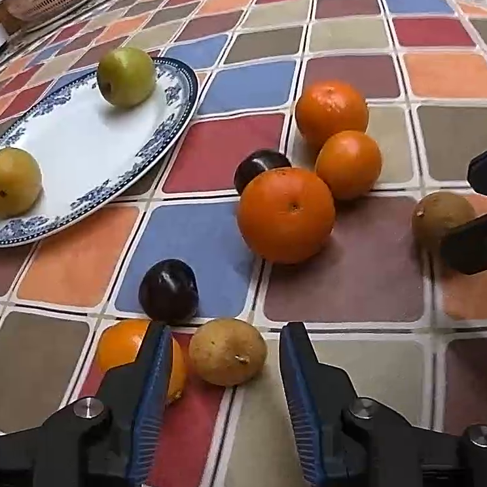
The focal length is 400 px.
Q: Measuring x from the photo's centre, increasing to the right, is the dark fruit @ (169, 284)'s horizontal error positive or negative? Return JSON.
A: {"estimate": "negative"}
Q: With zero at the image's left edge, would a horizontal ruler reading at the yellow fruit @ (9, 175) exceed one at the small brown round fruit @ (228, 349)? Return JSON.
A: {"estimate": "no"}
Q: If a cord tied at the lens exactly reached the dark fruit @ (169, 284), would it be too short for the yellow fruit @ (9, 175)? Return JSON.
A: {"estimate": "yes"}
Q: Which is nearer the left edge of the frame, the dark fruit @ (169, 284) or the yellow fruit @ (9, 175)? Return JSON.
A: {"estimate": "the yellow fruit"}
